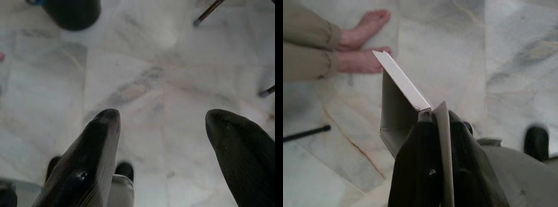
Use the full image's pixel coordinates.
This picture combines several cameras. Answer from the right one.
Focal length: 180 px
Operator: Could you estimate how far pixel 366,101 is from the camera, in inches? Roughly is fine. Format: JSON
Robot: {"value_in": 29}
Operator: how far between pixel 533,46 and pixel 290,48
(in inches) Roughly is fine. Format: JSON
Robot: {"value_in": 31}
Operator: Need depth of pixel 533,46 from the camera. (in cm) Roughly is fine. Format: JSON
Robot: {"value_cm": 62}
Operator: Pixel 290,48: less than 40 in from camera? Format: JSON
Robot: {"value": true}
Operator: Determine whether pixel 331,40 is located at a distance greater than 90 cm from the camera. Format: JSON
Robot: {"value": false}
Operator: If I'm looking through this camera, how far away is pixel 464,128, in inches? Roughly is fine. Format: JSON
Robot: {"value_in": 3}
